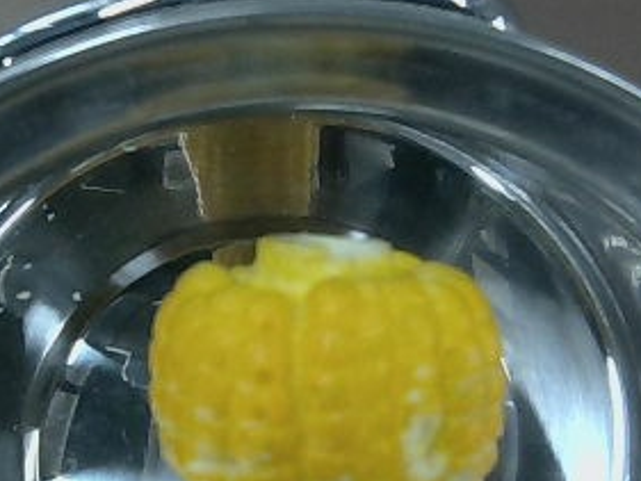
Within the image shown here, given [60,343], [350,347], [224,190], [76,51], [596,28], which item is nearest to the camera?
[350,347]

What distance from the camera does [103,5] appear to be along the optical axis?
0.178 metres

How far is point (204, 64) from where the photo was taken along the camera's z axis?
0.583ft

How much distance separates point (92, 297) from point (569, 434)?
130 mm

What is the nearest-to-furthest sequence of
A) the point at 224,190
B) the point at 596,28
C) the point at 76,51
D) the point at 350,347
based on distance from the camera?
the point at 350,347, the point at 76,51, the point at 224,190, the point at 596,28

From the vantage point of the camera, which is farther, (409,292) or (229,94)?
(229,94)

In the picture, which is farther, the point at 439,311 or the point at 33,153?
the point at 33,153

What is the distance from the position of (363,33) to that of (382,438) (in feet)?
0.230

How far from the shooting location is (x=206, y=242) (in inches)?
10.37

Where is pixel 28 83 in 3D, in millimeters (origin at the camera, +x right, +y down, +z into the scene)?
(-48, -26, 172)

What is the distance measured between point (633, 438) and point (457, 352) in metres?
0.145

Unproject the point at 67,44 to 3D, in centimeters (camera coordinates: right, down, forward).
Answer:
(-4.2, -3.3, 17.2)

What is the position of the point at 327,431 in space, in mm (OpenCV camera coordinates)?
(1, 25, 140)

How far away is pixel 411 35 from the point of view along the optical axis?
176 mm

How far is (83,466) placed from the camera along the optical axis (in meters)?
0.281

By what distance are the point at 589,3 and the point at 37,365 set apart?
18.7 centimetres

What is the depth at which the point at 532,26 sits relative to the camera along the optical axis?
0.313 metres

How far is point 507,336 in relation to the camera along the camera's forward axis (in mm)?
282

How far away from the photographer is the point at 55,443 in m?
0.278

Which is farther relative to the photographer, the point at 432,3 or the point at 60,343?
the point at 60,343

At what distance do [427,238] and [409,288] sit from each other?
11.8cm

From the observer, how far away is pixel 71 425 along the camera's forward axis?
0.278 metres

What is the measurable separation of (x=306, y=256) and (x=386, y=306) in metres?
0.015
